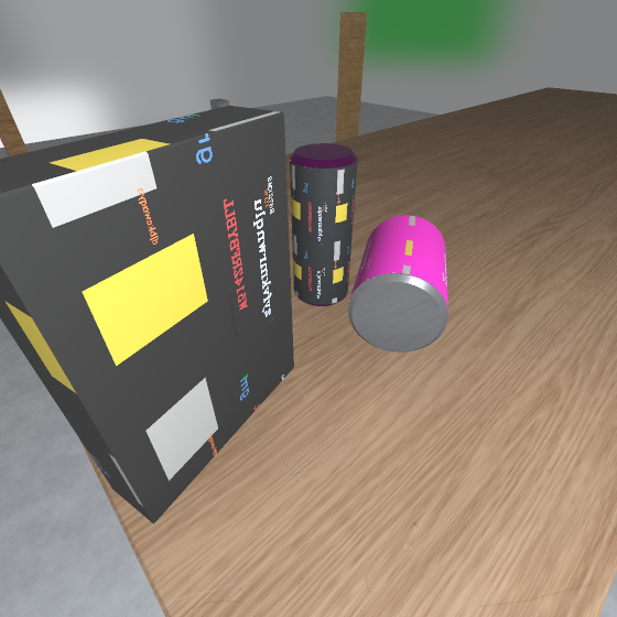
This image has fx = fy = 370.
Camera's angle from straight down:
52 degrees
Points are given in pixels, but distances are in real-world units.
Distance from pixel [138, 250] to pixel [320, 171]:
172 mm
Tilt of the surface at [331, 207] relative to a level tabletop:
90 degrees
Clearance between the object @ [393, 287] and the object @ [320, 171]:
10 mm
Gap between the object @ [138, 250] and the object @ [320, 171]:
72 mm
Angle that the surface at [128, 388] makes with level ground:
90 degrees
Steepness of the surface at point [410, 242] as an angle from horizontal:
3 degrees
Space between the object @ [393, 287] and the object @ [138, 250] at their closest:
50 mm
